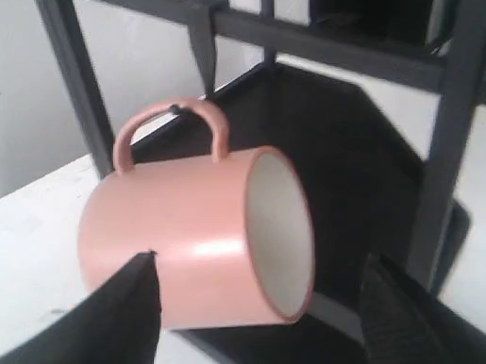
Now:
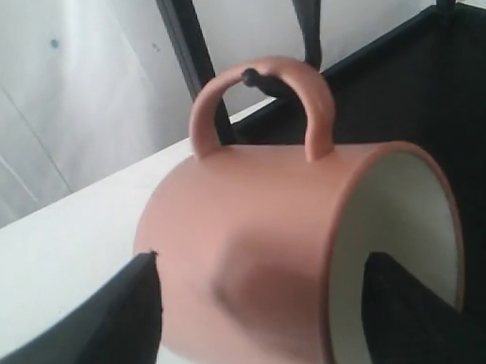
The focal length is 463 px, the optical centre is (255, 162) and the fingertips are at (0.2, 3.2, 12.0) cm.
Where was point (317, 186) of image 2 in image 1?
[228, 177]
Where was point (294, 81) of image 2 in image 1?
[202, 112]
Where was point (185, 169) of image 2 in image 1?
[112, 184]
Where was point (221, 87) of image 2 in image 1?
[144, 118]
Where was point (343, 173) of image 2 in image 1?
[243, 168]
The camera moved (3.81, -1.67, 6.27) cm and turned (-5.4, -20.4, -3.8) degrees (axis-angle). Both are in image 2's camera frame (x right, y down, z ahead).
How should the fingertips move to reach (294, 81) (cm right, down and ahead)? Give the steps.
Same point in image 1: (202, 112)
Lens distortion: small
Without the rotation = (202, 112) rotated by (5.4, 20.4, 3.8) degrees = (375, 67)
Disparity in x = 375 − 294 = 81 px
Pixels from centre = 375 − 255 = 120 px
Depth = (focal length × move right − pixels from centre × move ahead) / disparity = (463 × 3.81 − 120 × 6.27) / 81 = (1764.03 − 752.4) / 81 = 1011.63 / 81 = 12.5 cm
Right of the camera = (x − centre x) × depth / focal length = (294 − 255) × 12.5 / 463 = 1.1 cm
Down from the camera = (y − centre y) × depth / focal length = (81 − 162) × 12.5 / 463 = -2.2 cm
From the fingertips = (right, down, depth) − fingertips = (1.1, -2.2, 12.5) − (0.2, 3.2, 12.0) = (0.9, -5.4, 0.5) cm
Is that point where the fingertips would close? no
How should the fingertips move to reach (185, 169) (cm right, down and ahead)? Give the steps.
Same point in image 1: (112, 184)
Lens distortion: small
Without the rotation = (112, 184) rotated by (5.4, 20.4, 3.8) degrees = (281, 136)
Disparity in x = 281 − 185 = 96 px
Pixels from centre = 281 − 255 = 26 px
Depth = (focal length × move right − pixels from centre × move ahead) / disparity = (463 × 3.81 − 26 × 6.27) / 96 = (1764.03 − 163.02) / 96 = 1601.01 / 96 = 16.7 cm
Right of the camera = (x − centre x) × depth / focal length = (185 − 255) × 16.7 / 463 = -2.5 cm
Down from the camera = (y − centre y) × depth / focal length = (169 − 162) × 16.7 / 463 = 0.3 cm
From the fingertips = (right, down, depth) − fingertips = (-2.5, 0.3, 16.7) − (0.2, 3.2, 12.0) = (-2.7, -2.9, 4.7) cm
Is that point where the fingertips would close? no
